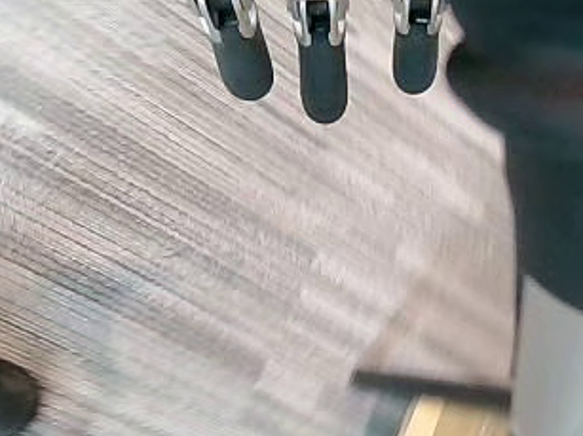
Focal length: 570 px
Of the point at <213, 264> and the point at <488, 253>, the shallower in depth is the point at <213, 264>.
The point at <27, 330> and the point at <403, 215> sit about 0.421 metres from each other.
From the look of it, the point at <257, 258> is 0.639 metres from the camera.
The camera depth at the point at <27, 330> is 0.550 metres.
Seen from the camera, the point at <532, 378> lies at a depth of 0.073 metres.
The distance from the camera to the point at <403, 215> is 0.719 metres.
